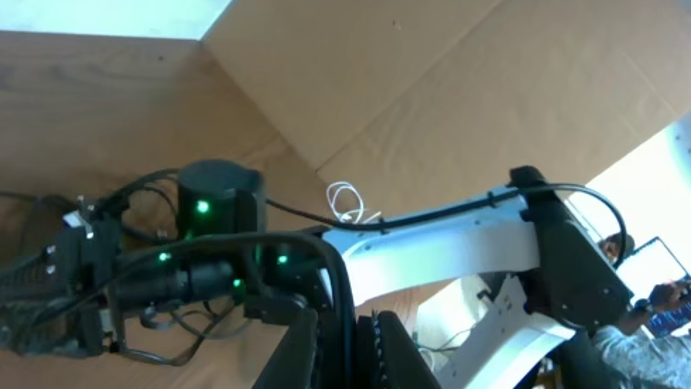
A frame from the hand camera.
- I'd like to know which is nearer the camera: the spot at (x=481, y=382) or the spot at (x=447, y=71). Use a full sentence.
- Of the spot at (x=481, y=382) and the spot at (x=447, y=71), the shallower in depth is the spot at (x=481, y=382).
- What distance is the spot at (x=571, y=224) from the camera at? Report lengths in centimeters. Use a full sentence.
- Along the camera's viewing axis, the spot at (x=571, y=224) is 32.7 cm out.
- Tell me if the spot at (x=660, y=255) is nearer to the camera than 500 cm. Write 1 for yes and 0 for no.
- 1
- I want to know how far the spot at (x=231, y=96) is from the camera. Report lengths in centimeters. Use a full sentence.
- Relative to the camera, the spot at (x=231, y=96) sits at a depth of 100.4 cm.
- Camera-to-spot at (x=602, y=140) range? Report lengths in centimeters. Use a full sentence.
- The range from the camera to the spot at (x=602, y=140) is 91.4 cm.
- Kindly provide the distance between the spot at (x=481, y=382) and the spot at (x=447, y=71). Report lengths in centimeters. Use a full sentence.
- The distance separating the spot at (x=481, y=382) and the spot at (x=447, y=71) is roughly 67.4 cm.
